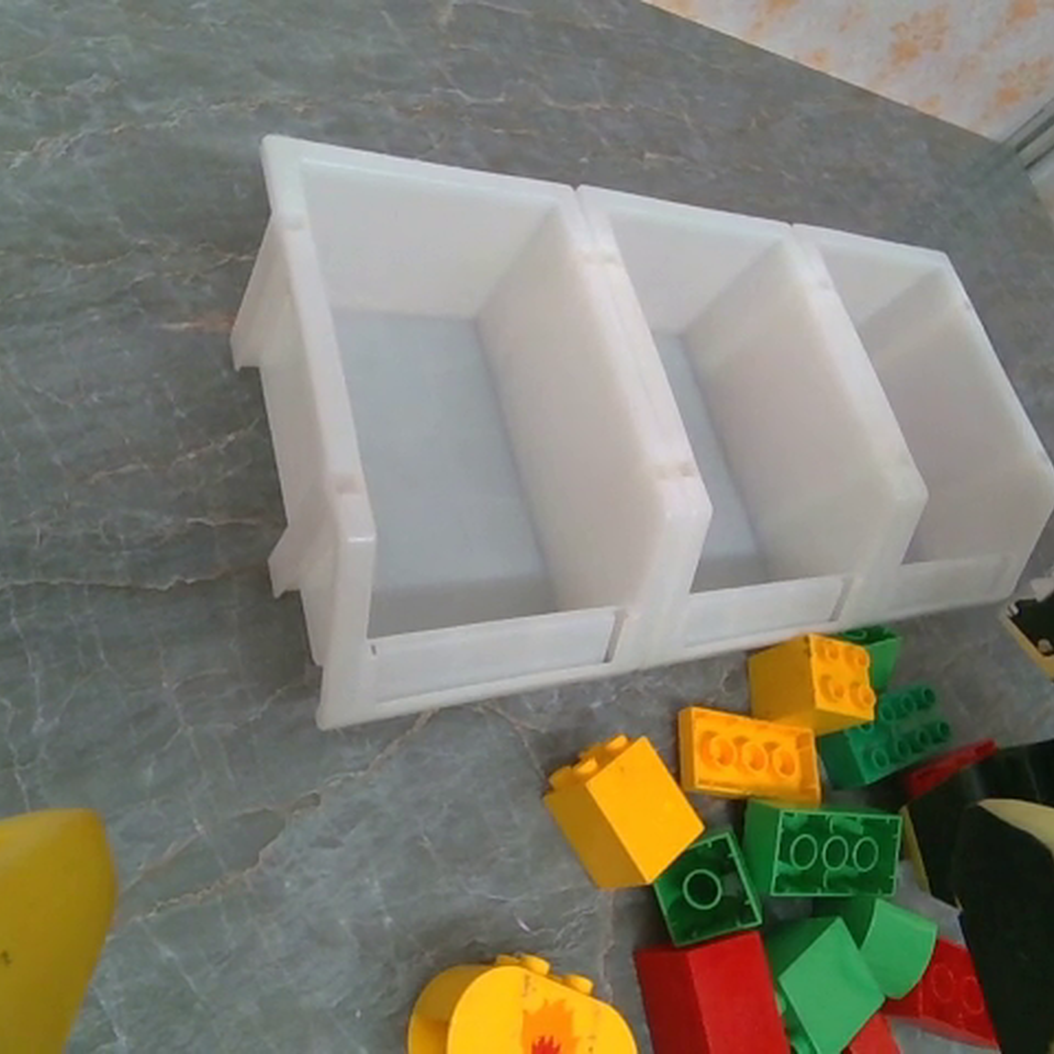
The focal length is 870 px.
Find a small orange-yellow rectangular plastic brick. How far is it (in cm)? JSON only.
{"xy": [622, 811], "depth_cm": 28.6}
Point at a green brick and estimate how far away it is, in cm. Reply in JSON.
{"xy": [705, 890], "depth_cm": 30.6}
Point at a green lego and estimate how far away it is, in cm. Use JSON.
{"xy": [905, 734], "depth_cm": 38.0}
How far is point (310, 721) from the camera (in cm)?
28.3
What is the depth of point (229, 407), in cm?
31.5
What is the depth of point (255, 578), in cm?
29.3
